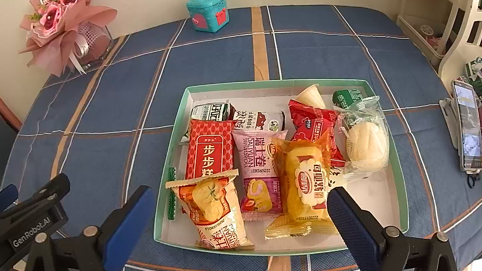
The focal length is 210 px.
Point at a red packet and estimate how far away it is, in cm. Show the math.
Position in the image: (210, 154)
Opposite edges: (188, 149), (232, 150)
Size in pixels = sqrt((232 - 188)**2 + (150 - 149)**2) = 44 px
True size ~ 5.3 cm
Depth = focal length * true size / size in pixels = 210 * 5.3 / 44 = 25.3 cm
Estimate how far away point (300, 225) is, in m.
0.168
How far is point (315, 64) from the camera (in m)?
0.350
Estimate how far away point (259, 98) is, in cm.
32.2
